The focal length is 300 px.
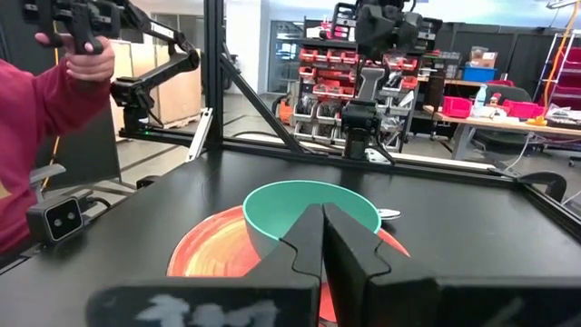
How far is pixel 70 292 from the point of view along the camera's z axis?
0.289 meters

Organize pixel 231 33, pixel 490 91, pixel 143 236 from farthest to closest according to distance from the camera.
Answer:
pixel 231 33 > pixel 490 91 > pixel 143 236

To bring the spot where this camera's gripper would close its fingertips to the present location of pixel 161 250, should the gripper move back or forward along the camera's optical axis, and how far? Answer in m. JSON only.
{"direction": "forward", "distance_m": 0.250}

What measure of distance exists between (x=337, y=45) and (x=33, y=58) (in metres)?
1.888

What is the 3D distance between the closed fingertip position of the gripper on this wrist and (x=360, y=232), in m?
0.030

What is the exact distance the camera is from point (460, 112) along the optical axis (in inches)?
78.14

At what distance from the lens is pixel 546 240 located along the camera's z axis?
435 millimetres

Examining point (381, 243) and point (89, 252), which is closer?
point (381, 243)

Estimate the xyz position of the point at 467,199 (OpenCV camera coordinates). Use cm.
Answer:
(32.8, 6.3, 55.2)

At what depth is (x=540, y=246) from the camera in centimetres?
41.9

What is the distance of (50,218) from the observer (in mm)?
340

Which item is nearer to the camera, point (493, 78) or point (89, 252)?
point (89, 252)

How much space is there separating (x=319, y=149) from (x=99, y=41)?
47.7 centimetres

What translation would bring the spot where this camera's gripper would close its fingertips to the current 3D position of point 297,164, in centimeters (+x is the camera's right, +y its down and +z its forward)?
(0.0, -2.0, 56.1)

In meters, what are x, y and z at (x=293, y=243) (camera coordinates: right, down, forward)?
(0.000, 0.019, 0.073)

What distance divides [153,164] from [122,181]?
399 mm

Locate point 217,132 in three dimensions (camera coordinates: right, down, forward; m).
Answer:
(-0.190, -0.084, 0.748)

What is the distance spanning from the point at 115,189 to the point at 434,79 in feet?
8.799

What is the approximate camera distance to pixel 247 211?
31.9cm

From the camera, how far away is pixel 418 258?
0.377 metres

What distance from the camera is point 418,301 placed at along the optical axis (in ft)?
0.133

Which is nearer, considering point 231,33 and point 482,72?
point 482,72

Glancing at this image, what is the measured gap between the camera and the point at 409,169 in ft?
2.143

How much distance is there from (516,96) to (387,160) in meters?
2.332

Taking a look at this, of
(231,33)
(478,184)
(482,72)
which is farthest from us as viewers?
(231,33)

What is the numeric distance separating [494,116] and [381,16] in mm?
2008

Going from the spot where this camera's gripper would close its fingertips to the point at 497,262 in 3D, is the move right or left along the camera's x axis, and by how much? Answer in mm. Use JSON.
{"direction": "right", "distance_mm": 252}
